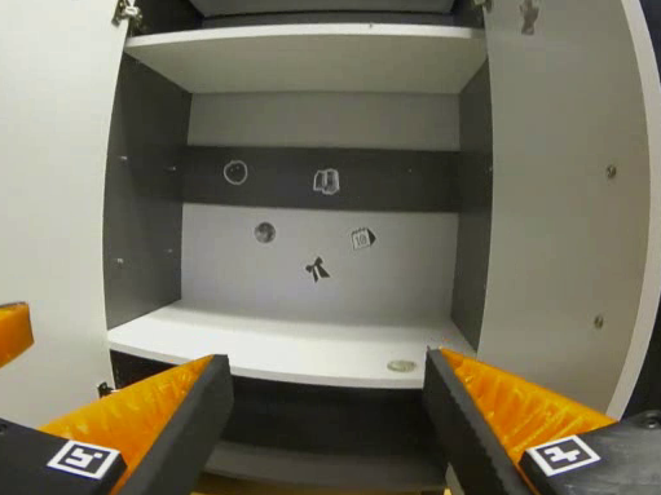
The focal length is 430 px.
How far apart, point to point, are the shoe cabinet at [318, 127] and the open cabinet at [299, 347]?
=> 41.7 cm
Farther one, the open cabinet at [299, 347] or the shoe cabinet at [318, 127]?
=> the shoe cabinet
camera to the point at [580, 144] distance pls
=> 23.3 cm
Identify the one closer to the camera: the point at [612, 52] or the point at [158, 195].
=> the point at [612, 52]
How far is it from the point at [158, 195] over to the point at [612, 52]?
=> 63.9 cm
